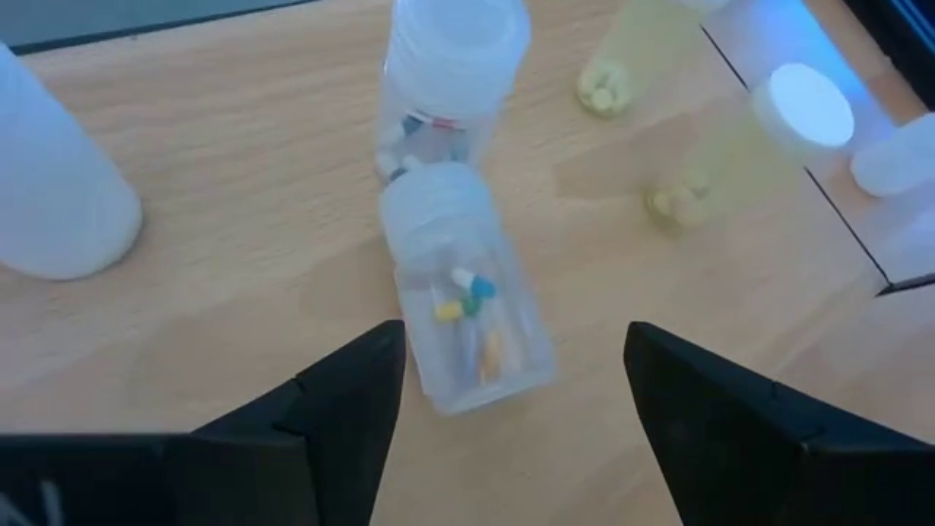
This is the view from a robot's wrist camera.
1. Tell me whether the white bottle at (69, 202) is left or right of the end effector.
left
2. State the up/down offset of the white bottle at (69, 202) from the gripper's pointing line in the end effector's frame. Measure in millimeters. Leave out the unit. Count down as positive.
-34
